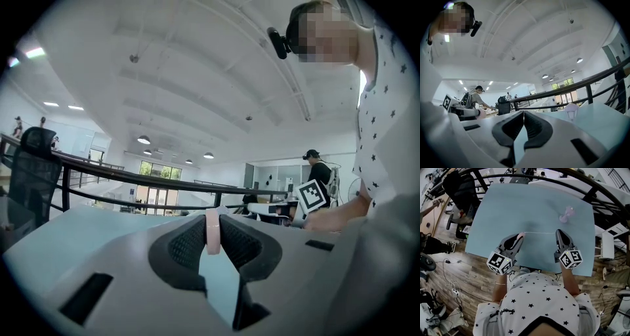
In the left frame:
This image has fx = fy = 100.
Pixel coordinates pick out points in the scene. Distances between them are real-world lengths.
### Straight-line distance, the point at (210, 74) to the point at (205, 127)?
approximately 2.70 m

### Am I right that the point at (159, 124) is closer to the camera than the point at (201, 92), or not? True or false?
false

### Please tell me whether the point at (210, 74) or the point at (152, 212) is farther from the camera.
the point at (152, 212)

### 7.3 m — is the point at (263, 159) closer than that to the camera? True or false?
true

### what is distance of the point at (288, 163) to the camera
approximately 4.14 m

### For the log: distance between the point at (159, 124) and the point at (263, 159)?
approximately 5.14 m

